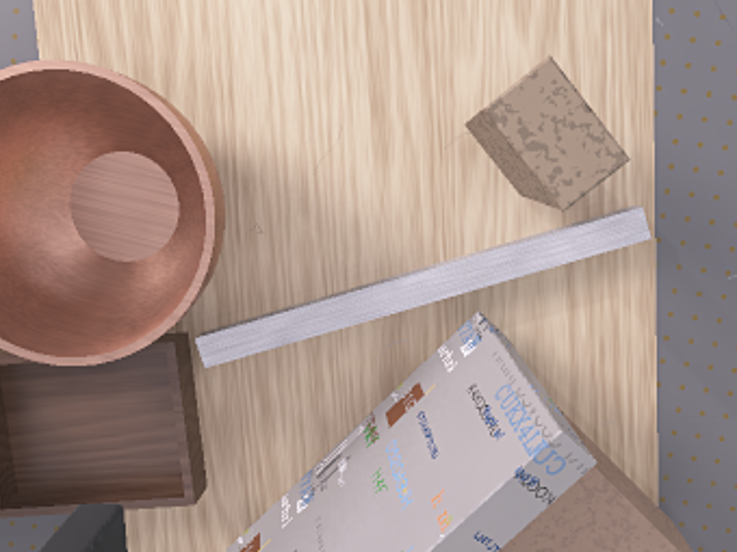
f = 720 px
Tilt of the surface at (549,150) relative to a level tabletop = 0°
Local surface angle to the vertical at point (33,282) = 33°
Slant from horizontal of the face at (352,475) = 73°
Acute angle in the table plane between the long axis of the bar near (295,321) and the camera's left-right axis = 17°
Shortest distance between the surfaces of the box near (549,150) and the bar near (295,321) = 0.015 m
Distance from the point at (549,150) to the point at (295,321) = 0.120 m
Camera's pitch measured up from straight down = 10°
